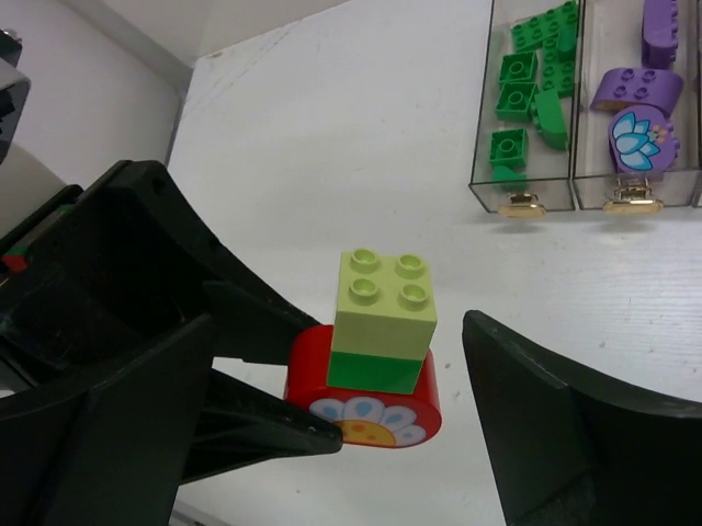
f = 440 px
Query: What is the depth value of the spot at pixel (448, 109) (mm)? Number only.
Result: 478
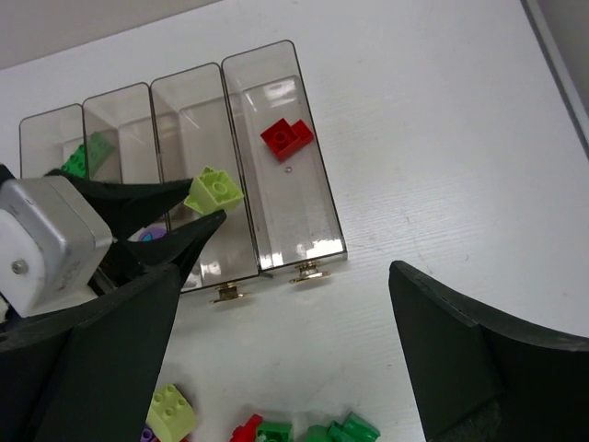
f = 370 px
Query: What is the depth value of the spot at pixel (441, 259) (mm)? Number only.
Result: 359
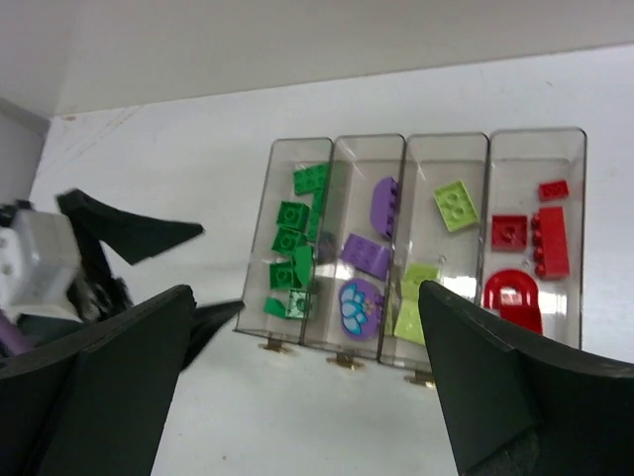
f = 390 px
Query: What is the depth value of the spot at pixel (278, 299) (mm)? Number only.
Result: 470
